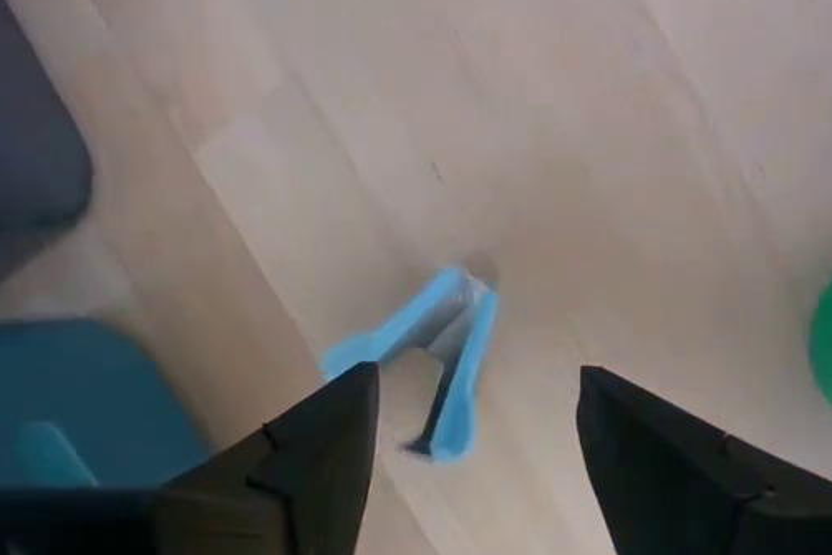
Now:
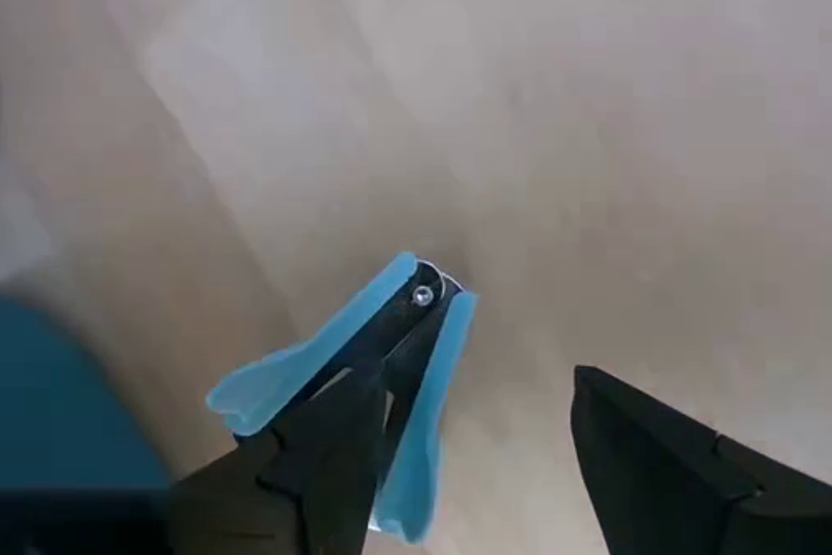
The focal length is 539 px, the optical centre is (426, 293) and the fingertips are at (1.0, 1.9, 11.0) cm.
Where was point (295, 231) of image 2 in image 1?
[300, 273]
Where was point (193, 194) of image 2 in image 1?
[227, 248]
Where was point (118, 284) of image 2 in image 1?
[175, 310]
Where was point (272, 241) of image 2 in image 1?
[282, 278]
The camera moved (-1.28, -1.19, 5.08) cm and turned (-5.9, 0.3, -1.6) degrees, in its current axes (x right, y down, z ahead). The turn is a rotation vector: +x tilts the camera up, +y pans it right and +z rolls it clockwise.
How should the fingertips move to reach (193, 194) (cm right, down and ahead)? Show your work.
Same point in image 1: (227, 248)
Lens distortion: small
Corrected for the turn = (227, 248) rotated by (5.9, -0.3, 1.6) degrees = (223, 186)
Shift in x = 223 - 193 = 30 px
Pixels from centre = 223 - 426 = -203 px
Depth = (focal length * move right - pixels from centre * move ahead) / shift = (539 * (-1.28) - (-203) * 5.08) / 30 = (-689.92 - (-1031.24)) / 30 = 341.32 / 30 = 11.4 cm
Right of the camera = (x - centre x) * depth / focal length = (193 - 426) * 11.4 / 539 = -4.9 cm
Down from the camera = (y - centre y) * depth / focal length = (194 - 293) * 11.4 / 539 = -2.1 cm
Offset = (right, down, depth) - fingertips = (-4.9, -2.1, 11.4) - (1.0, 1.9, 11.0) = (-5.9, -4.0, 0.4) cm
Between the fingers? no
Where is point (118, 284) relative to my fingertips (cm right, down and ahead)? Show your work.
Same point in image 1: (175, 310)
Lens distortion: small
Corrected for the turn = (175, 310) rotated by (5.9, -0.3, 1.6) degrees = (171, 247)
Shift in x = 171 - 118 = 53 px
Pixels from centre = 171 - 426 = -255 px
Depth = (focal length * move right - pixels from centre * move ahead) / shift = (539 * (-1.28) - (-255) * 5.08) / 53 = (-689.92 - (-1295.4)) / 53 = 605.48 / 53 = 11.4 cm
Right of the camera = (x - centre x) * depth / focal length = (118 - 426) * 11.4 / 539 = -6.5 cm
Down from the camera = (y - centre y) * depth / focal length = (284 - 293) * 11.4 / 539 = -0.2 cm
Offset = (right, down, depth) - fingertips = (-6.5, -0.2, 11.4) - (1.0, 1.9, 11.0) = (-7.5, -2.1, 0.4) cm
Between the fingers? no
